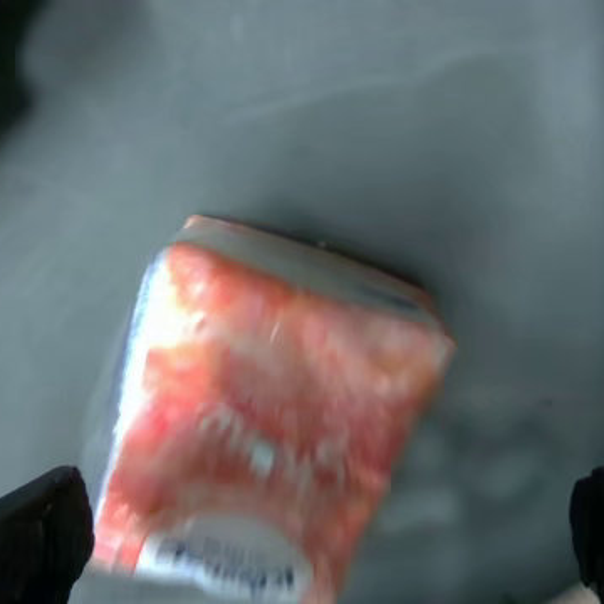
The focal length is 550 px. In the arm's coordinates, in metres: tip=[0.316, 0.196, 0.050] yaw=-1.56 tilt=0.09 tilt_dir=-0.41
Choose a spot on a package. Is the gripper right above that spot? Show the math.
Package: at (291, 346)
Going straight down, the gripper lands at: (331, 478)
Error right in the picture: about -0.007 m
Error up in the picture: about 0.026 m
Picture right, in the arm's axes = (cos(yaw), sin(yaw)) = (cos(-1.56), sin(-1.56)) = (0.011, -1.000)
Picture up, in the arm's axes = (-sin(yaw), cos(yaw)) = (1.000, 0.011)
Move = error right * picture right + error up * picture up = -0.007 * (0.011, -1.000) + 0.026 * (1.000, 0.011) = (0.026, 0.007) m
New position = tip + move = (0.316, 0.196) + (0.026, 0.007) = (0.342, 0.203) m
Distance to move = sqrt(0.026^2 + 0.007^2) = 0.027 m
Lined up (within 0.02 m)? 0.027 >= 0.02, so no
